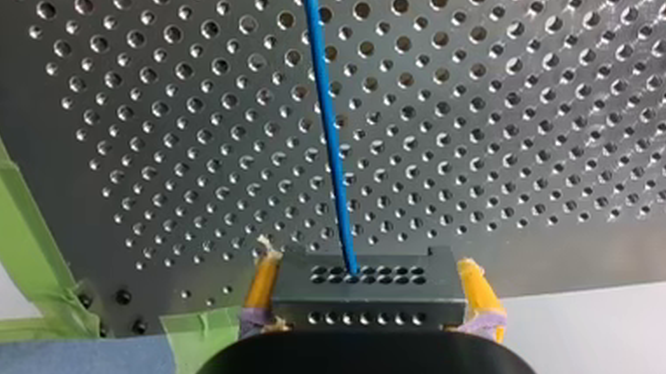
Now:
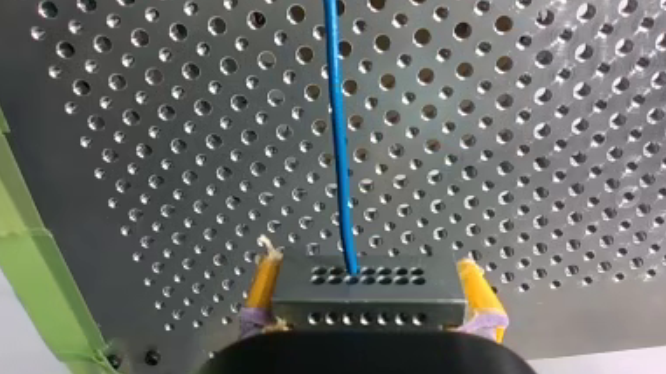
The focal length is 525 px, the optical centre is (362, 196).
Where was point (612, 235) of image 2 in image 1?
[579, 174]
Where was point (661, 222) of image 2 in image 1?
[626, 162]
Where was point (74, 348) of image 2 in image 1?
[43, 288]
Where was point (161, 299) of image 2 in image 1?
[132, 237]
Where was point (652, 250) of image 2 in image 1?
[617, 190]
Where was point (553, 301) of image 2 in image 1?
[521, 240]
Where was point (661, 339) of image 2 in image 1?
[622, 279]
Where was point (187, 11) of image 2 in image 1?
out of view
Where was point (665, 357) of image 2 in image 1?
[625, 296]
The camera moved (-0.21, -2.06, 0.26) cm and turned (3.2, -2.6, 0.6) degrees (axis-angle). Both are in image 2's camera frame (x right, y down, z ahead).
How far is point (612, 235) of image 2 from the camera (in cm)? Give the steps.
Match in image 1: (579, 174)
Lens distortion: small
Corrected for the turn = (579, 174) rotated by (-3.2, 2.6, -0.6) degrees = (607, 201)
Shift in y = 201 - 235 = -34 px
Pixels from centre = 201 - 196 = 5 px
Depth = (focal length · move down - pixels from centre · move ahead) / shift = (525 · (-2.06) - 5 · 0.26) / (-34) = (-1081.5 - 1.3) / (-34) = -1082.8 / (-34) = 31.8 cm
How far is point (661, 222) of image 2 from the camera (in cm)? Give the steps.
Match in image 1: (626, 162)
Lens distortion: small
Corrected for the turn = (626, 162) rotated by (-3.2, 2.6, -0.6) degrees = (656, 188)
Shift in y = 188 - 222 = -34 px
Pixels from centre = 188 - 196 = -8 px
Depth = (focal length · move down - pixels from centre · move ahead) / shift = (525 · (-2.06) - (-8) · 0.26) / (-34) = (-1081.5 - (-2.08)) / (-34) = -1079.42 / (-34) = 31.7 cm
